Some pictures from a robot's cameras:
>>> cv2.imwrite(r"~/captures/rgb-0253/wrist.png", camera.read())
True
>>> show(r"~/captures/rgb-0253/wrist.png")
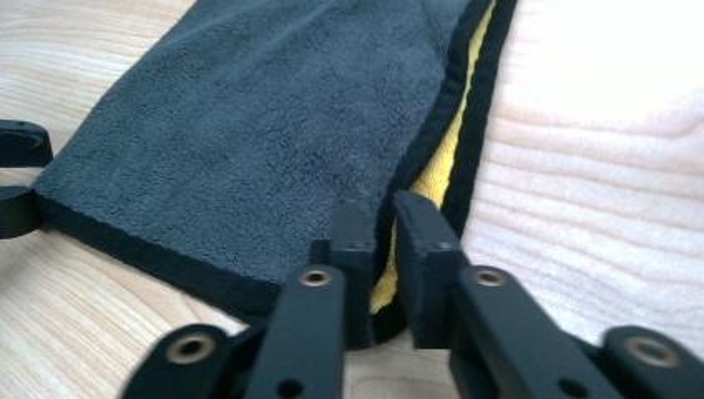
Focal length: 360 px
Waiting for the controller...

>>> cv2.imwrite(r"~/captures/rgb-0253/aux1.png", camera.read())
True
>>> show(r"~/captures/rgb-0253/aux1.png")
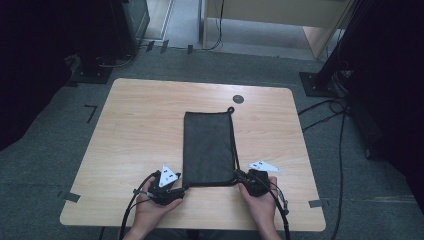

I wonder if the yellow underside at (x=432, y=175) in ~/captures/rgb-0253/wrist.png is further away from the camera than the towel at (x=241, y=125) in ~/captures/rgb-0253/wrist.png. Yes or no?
No

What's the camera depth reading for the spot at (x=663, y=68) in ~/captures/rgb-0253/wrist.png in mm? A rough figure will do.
135

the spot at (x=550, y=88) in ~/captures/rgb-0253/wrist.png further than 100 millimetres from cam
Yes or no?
Yes

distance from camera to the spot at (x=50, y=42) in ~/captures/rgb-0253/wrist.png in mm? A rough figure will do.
284

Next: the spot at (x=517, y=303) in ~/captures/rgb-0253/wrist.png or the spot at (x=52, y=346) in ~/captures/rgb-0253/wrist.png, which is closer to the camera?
spot at (x=517, y=303) in ~/captures/rgb-0253/wrist.png

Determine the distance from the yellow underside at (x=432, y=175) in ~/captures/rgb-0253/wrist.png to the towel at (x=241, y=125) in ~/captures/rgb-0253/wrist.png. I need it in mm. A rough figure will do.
92

